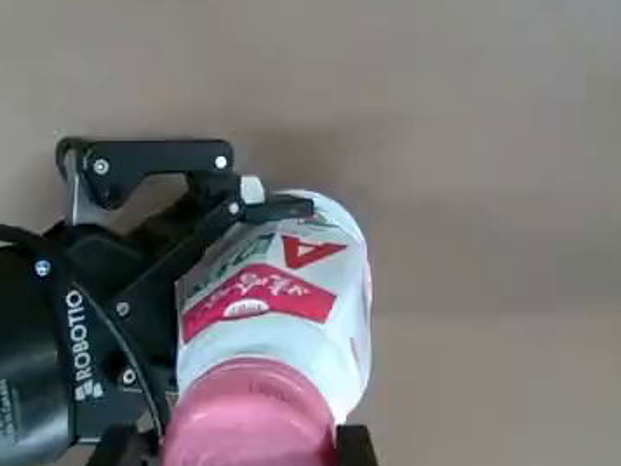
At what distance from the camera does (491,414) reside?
359mm

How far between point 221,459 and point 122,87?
0.227 metres

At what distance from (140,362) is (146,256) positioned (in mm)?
50

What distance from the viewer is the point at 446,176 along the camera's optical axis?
0.332m

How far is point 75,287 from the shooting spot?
213 mm

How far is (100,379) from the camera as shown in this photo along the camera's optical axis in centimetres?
21.6

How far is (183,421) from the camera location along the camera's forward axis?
0.506ft

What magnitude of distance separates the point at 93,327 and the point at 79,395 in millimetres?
22

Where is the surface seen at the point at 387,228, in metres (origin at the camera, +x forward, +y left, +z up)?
(0.339, -0.038, 0.002)

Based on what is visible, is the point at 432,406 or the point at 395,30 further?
the point at 432,406

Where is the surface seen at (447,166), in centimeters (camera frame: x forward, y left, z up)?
(33.1, -6.7, 3.3)

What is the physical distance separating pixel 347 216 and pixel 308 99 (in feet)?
0.201

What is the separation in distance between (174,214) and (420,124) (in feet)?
0.436

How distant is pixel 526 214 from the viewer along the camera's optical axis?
1.100 ft

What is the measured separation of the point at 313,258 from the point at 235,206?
46 mm

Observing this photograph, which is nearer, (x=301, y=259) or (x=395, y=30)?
(x=301, y=259)

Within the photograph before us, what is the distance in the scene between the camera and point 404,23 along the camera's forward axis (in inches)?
12.50

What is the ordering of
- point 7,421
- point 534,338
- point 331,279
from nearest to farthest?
point 7,421 < point 331,279 < point 534,338

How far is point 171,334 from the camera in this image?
24.2cm

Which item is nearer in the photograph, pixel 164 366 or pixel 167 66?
pixel 164 366

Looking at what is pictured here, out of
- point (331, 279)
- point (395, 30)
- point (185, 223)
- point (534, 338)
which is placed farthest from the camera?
point (534, 338)

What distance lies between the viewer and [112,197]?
23.1cm

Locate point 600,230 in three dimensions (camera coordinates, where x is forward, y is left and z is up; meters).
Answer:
(0.336, -0.142, 0.001)
